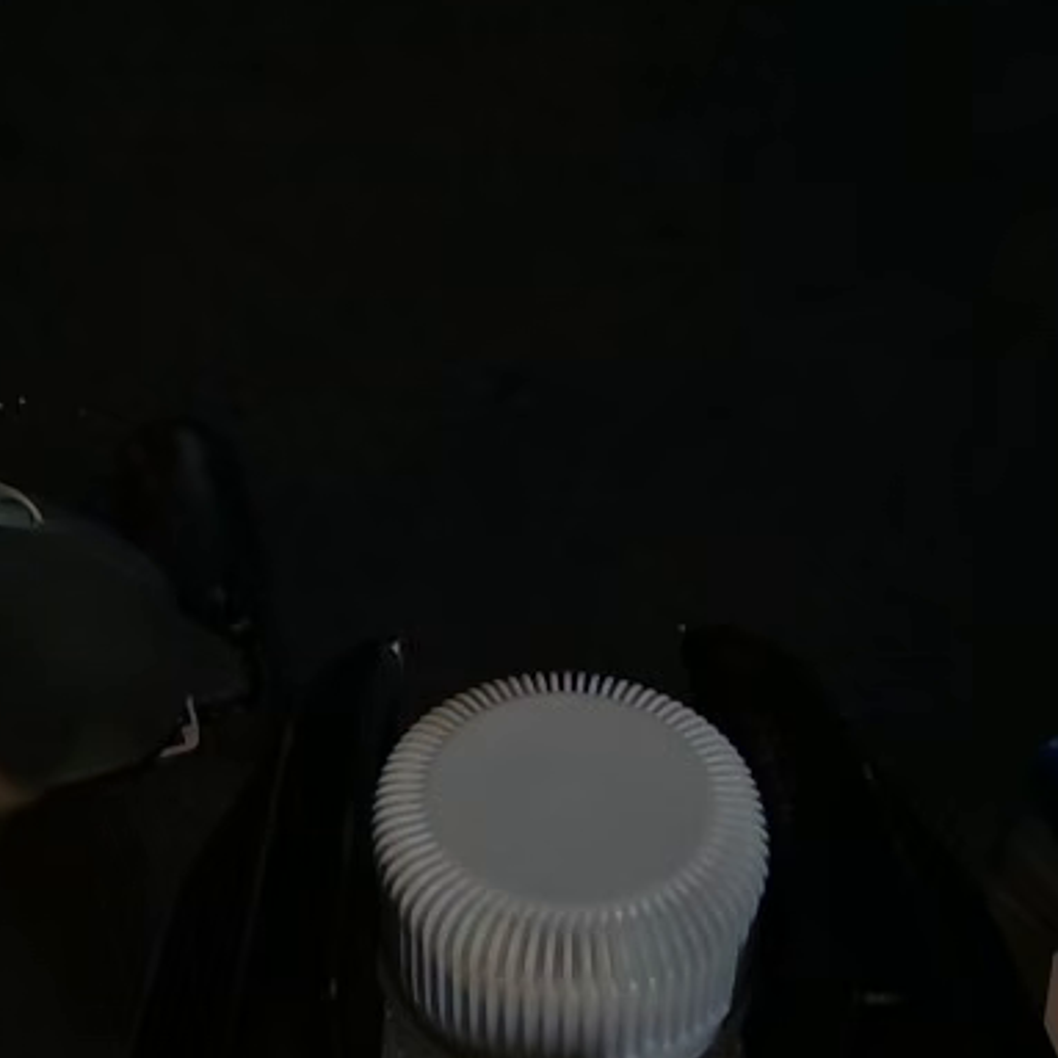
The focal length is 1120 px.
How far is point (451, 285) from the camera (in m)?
0.605
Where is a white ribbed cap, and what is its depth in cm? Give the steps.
Pixel: (567, 821)
Edge pixels: (373, 825), (748, 932)
Size in the image = sqrt((748 - 373)^2 + (932 - 825)^2) = 390 px
Physical size: about 2.4 cm
Depth = focal length * physical size / size in the image = 1120 * 2.4 / 390 = 6.9 cm
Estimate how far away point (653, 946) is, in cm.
6.5
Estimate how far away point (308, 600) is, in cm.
62.2
